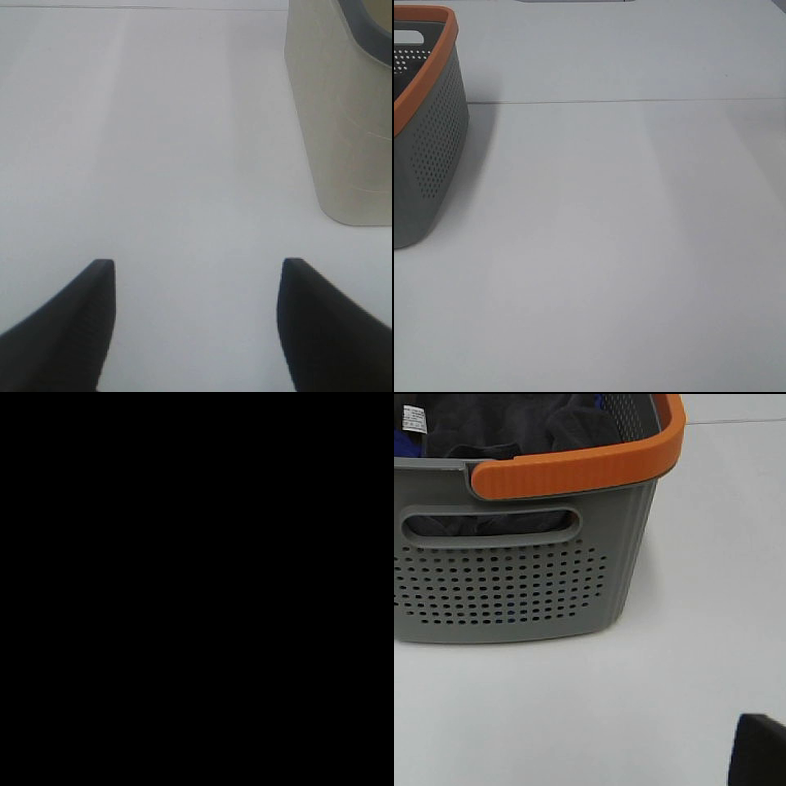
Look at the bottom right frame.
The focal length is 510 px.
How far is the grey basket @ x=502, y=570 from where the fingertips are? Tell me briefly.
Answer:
The separation between the fingertips and the grey basket @ x=502, y=570 measures 26.0 centimeters.
